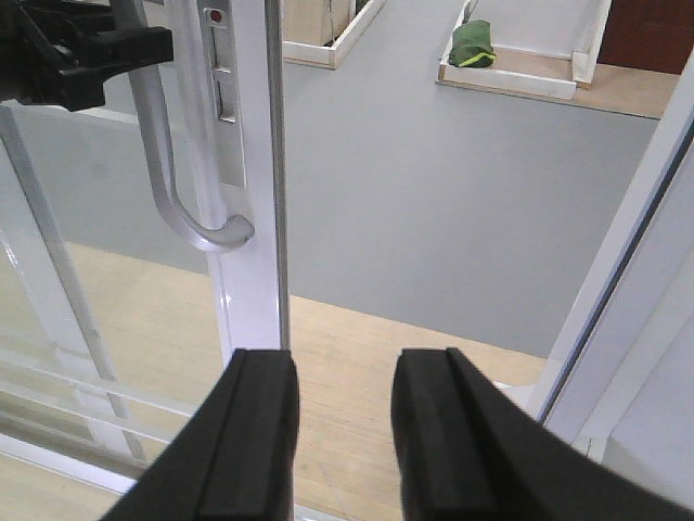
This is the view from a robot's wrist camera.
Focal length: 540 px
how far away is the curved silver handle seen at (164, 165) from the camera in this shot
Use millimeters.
425 mm
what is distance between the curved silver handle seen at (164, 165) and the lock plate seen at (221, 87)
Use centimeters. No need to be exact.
8 cm
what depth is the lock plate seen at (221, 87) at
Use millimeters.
418 mm
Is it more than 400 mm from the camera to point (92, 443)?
yes
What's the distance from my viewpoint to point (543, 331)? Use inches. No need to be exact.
57 in
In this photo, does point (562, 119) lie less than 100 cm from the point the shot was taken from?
no
